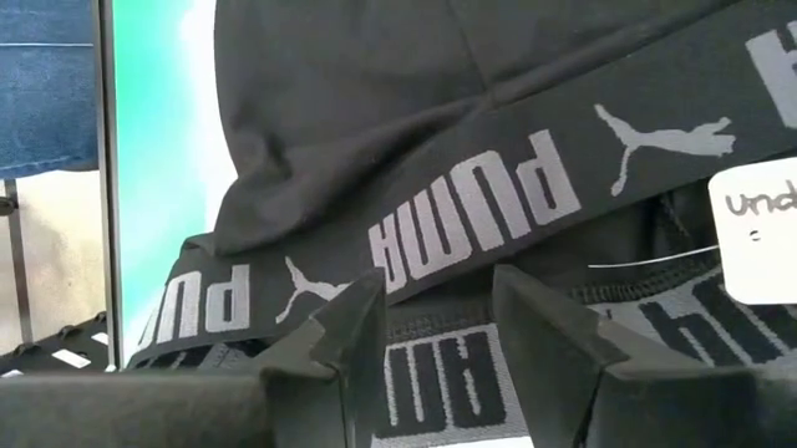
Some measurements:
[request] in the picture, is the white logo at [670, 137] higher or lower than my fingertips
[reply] higher
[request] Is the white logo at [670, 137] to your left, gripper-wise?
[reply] nope
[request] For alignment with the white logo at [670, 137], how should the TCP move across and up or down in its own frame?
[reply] right 68 millimetres and up 39 millimetres
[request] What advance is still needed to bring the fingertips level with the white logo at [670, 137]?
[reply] 21 millimetres
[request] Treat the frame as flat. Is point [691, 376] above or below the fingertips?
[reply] below
